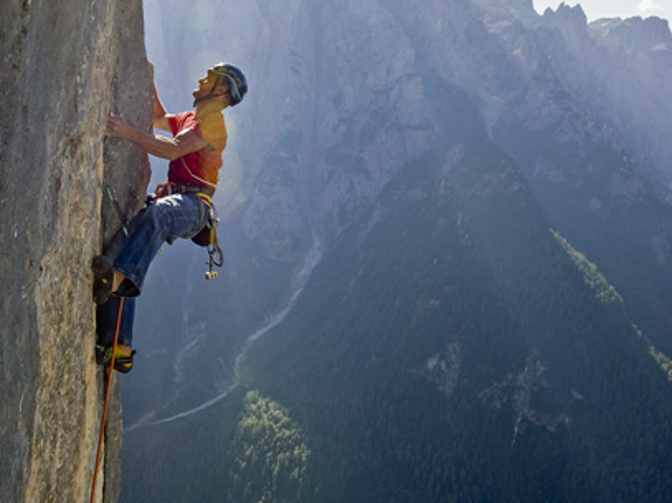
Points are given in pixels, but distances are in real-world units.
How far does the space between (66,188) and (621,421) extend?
86.4 metres

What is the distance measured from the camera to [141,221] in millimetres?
5841

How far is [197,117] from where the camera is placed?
20.3ft

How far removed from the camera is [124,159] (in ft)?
21.2

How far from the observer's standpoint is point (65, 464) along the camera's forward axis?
5022mm

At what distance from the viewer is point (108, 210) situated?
19.6ft

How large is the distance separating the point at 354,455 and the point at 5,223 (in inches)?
2840

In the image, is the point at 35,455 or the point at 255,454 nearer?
the point at 35,455

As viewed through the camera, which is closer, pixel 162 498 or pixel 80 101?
pixel 80 101

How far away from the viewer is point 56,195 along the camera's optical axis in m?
4.34

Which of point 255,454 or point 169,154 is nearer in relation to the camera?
point 169,154

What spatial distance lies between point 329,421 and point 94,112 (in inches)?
2947

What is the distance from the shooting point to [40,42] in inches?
157

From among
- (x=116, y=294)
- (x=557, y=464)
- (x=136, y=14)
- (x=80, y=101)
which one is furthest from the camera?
(x=557, y=464)

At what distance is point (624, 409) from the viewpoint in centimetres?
8286

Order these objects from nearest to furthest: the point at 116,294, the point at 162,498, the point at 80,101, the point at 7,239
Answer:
the point at 7,239 < the point at 80,101 < the point at 116,294 < the point at 162,498

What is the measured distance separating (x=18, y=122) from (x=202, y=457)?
71216mm

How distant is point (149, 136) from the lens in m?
5.82

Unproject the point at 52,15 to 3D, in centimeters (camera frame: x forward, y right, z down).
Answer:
(415, -189, -157)

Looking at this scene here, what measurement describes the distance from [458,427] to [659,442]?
21.5 meters

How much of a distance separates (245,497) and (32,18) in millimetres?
65892

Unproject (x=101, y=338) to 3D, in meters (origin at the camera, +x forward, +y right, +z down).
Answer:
(5.92, -2.20, 0.82)

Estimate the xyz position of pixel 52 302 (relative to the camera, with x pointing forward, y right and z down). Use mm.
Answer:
(4387, -1996, 358)
